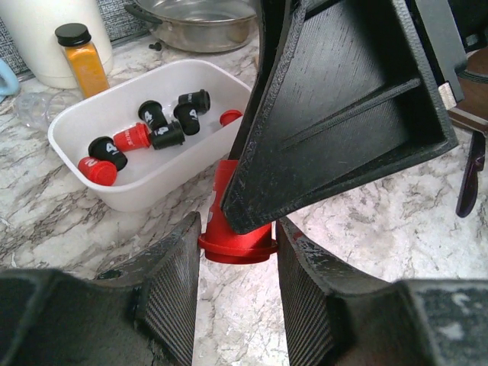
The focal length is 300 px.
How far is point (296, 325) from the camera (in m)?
0.096
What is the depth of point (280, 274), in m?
0.131
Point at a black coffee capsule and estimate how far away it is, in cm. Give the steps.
Location: (102, 149)
Edges: (91, 142), (127, 160)
Span in pixels = √((127 − 91)² + (160 − 142)²) = 40 px
Physical span ≈ 4.8 cm
Distance from the camera = focal length × physical span / span in pixels = 300 × 4.8 / 40 = 36.0 cm
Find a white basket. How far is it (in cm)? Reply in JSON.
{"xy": [153, 173], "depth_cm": 31.2}
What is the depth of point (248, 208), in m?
0.113
